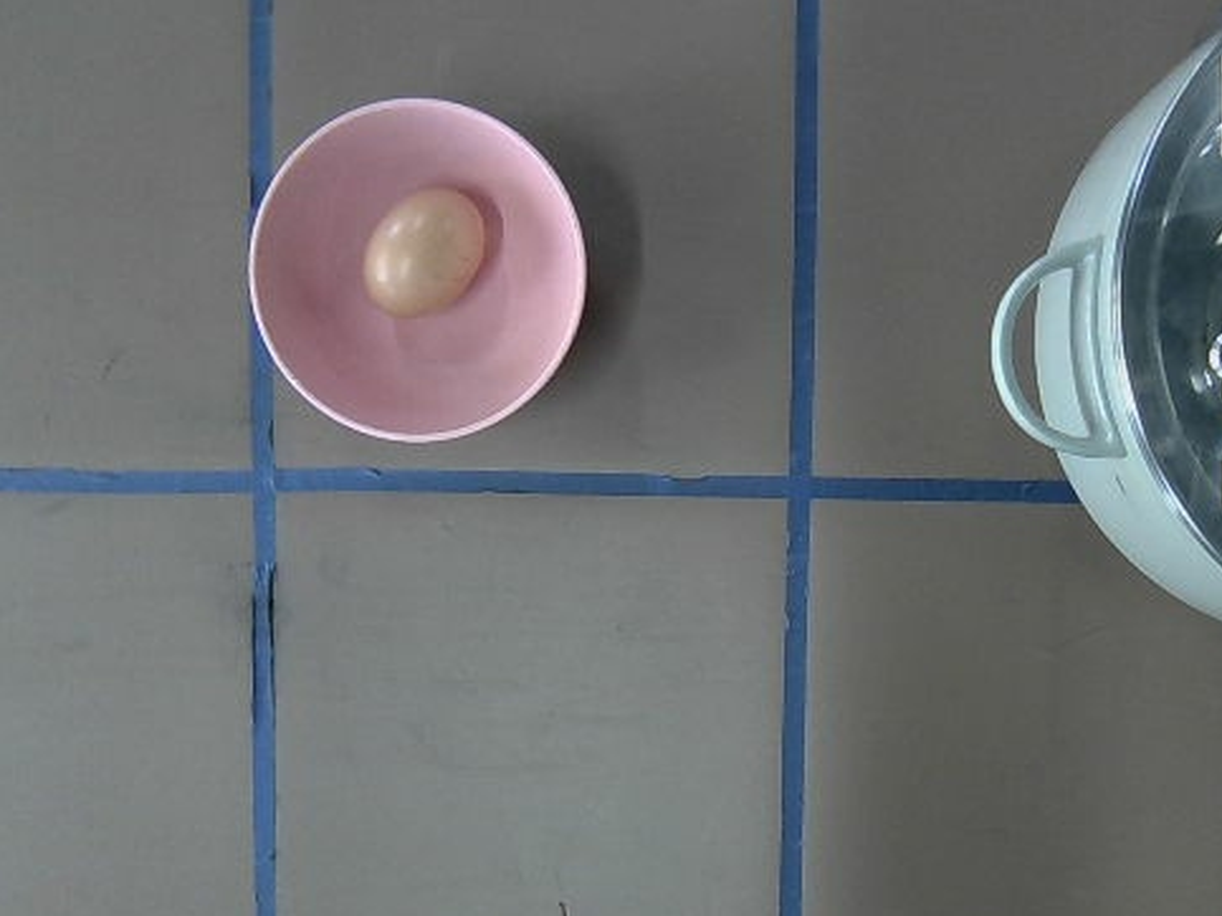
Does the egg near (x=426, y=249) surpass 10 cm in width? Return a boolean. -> false
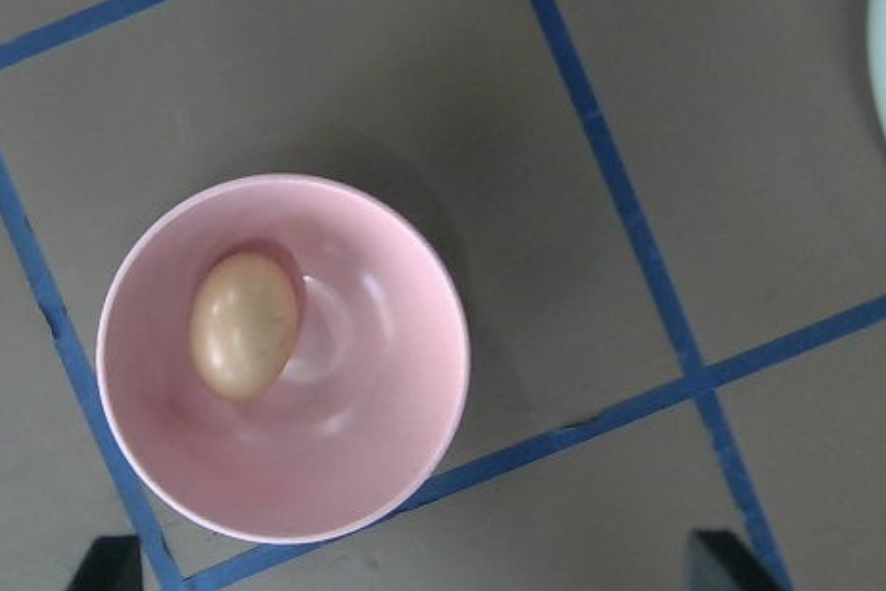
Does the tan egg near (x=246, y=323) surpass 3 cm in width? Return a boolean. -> true
